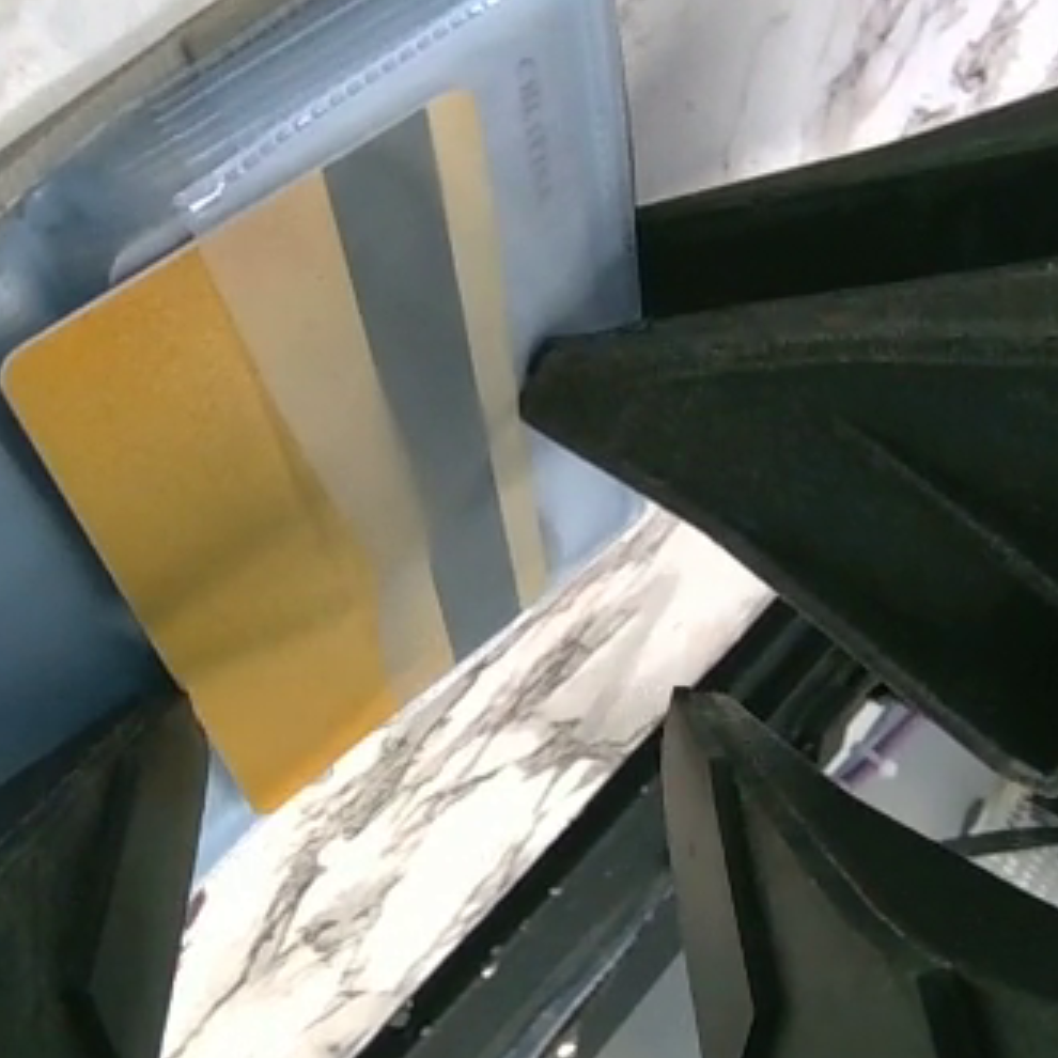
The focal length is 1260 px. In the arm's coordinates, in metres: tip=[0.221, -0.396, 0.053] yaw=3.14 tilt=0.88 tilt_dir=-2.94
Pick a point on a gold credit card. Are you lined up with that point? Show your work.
Gold credit card: at (277, 434)
Where the gripper would land, going straight down: (328, 650)
Offset right in the picture ~ -0.003 m
Offset up in the picture ~ 0.035 m
Picture right, in the arm's axes = (cos(yaw), sin(yaw)) = (cos(3.14), sin(3.14)) = (-1.000, 0.002)
Picture up, in the arm's axes = (-sin(yaw), cos(yaw)) = (-0.002, -1.000)
Move = offset right * picture right + offset up * picture up = -0.003 * (-1.000, 0.002) + 0.035 * (-0.002, -1.000) = (0.003, -0.035) m
Target = tip + move = (0.221, -0.396) + (0.003, -0.035) = (0.224, -0.431) m
Length of the move = sqrt(0.003**2 + (-0.035)**2) = 0.035 m
Lined up (within 0.02 m)? 0.035 >= 0.02, so no
